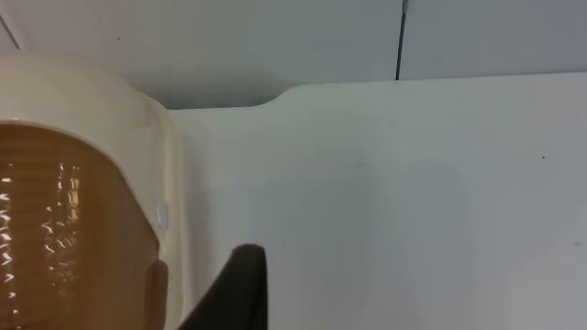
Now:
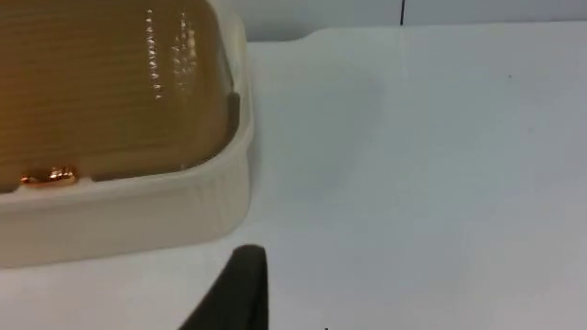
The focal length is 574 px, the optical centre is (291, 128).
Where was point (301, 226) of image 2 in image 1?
out of view
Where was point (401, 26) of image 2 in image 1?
[396, 80]
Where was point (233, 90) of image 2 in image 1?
[159, 256]
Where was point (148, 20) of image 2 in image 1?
[3, 196]
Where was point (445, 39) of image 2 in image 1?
[454, 98]
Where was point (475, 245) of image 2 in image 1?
out of view
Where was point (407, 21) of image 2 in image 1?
[405, 74]
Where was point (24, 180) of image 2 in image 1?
out of view
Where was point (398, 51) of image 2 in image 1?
[394, 118]
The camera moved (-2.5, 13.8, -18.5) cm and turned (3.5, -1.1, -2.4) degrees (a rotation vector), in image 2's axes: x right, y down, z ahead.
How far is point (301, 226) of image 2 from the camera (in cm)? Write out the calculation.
In image 1: out of view, so can't triangulate
Depth ≈ 60.8 cm
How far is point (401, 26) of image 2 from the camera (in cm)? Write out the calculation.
In image 1: (396, 80)
Lens distortion: small
Without the rotation = (396, 80) rotated by (-3.5, 1.1, 2.4) degrees = (408, 120)
Shift in y = 120 - 26 = 94 px
Pixels from centre = 120 - 128 = -8 px
Depth = (focal length * move down - pixels from centre * move ahead) / shift = (574 * 13.8 - (-8) * (-18.5)) / 94 = (7921.2 - 148) / 94 = 7773.2 / 94 = 82.7 cm
